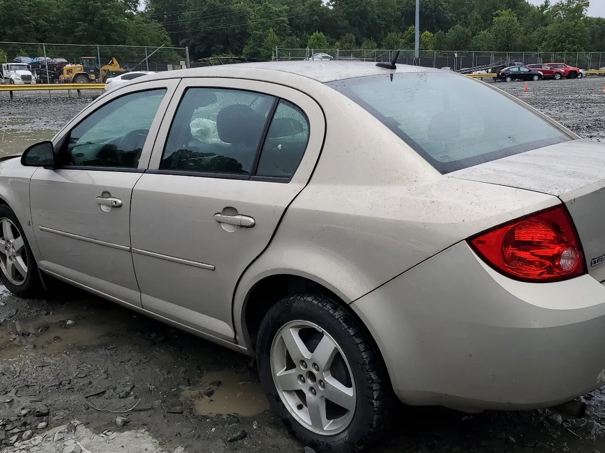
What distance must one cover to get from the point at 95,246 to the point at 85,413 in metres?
1.00

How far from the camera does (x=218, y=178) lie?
2994 mm

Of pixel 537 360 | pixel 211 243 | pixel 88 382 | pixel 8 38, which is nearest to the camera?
pixel 537 360

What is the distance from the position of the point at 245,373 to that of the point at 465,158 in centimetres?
180

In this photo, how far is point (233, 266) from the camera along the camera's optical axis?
2.85 meters

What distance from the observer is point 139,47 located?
124ft

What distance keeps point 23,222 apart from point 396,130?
2949 mm

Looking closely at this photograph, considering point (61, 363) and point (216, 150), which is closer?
point (216, 150)

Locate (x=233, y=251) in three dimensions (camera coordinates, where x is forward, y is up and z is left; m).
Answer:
(2.83, -0.11, 0.31)

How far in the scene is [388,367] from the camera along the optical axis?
2.35 metres

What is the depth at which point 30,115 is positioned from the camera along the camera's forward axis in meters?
22.0

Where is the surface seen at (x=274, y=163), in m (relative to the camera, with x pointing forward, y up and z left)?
(2.80, 0.28, 0.13)

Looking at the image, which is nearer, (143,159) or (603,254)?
(603,254)

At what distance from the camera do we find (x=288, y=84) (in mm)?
2898

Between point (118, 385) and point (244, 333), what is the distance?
0.96 meters

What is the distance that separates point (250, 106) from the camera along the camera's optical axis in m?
3.03

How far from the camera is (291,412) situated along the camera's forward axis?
282cm

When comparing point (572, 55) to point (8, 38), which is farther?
point (8, 38)

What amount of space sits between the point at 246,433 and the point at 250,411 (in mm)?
203

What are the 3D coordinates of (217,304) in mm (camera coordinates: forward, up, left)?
(3033, -377, 410)

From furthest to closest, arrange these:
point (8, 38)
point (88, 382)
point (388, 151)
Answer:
point (8, 38) → point (88, 382) → point (388, 151)

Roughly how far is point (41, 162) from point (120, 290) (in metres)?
1.01

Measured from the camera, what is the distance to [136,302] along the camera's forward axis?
359cm
